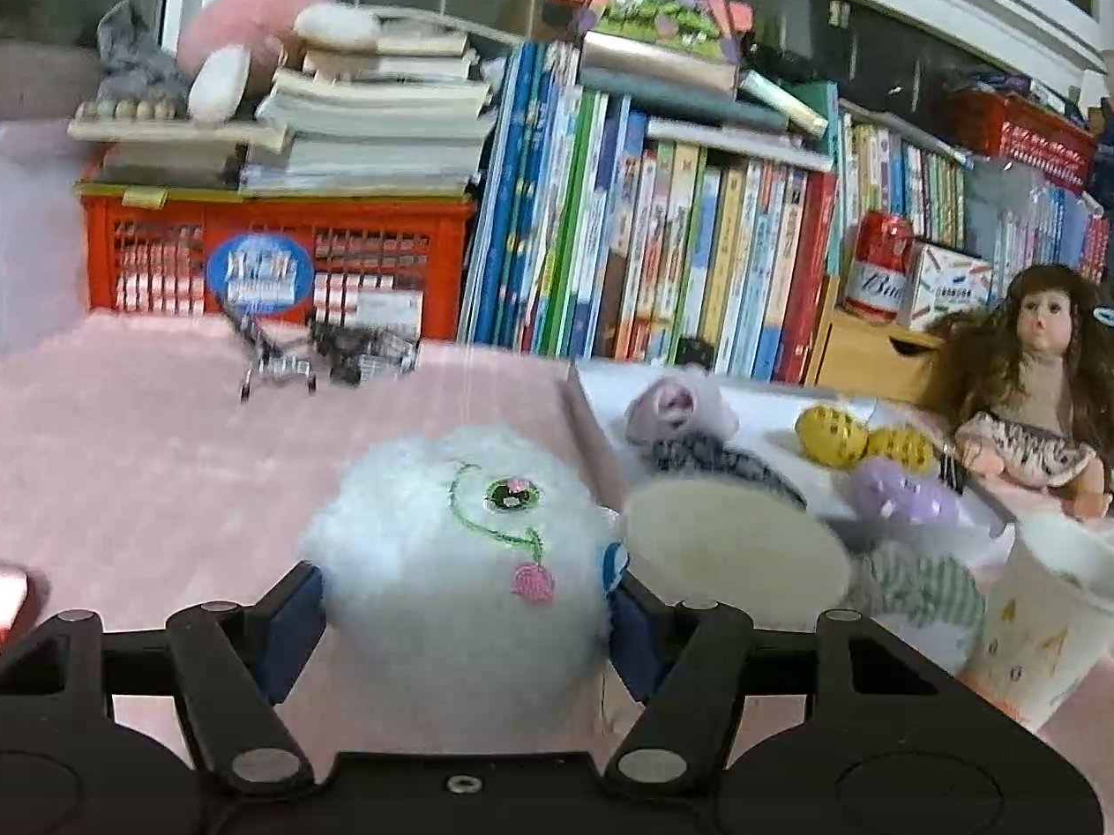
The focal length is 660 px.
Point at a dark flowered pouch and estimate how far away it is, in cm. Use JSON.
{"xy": [695, 454], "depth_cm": 38.4}
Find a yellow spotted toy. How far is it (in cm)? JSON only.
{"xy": [832, 435], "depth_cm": 42.3}
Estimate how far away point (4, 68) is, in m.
0.404
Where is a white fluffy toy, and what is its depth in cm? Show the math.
Position in the image: (469, 562)
Edge pixels: (325, 596), (614, 586)
Span in pixels = √((614 − 325)² + (596 − 586)²) = 289 px
Physical span ≈ 5.9 cm
Distance = focal length × physical span ÷ span in pixels = 660 × 5.9 ÷ 289 = 13.5 cm
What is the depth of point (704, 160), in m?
0.588
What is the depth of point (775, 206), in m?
0.602
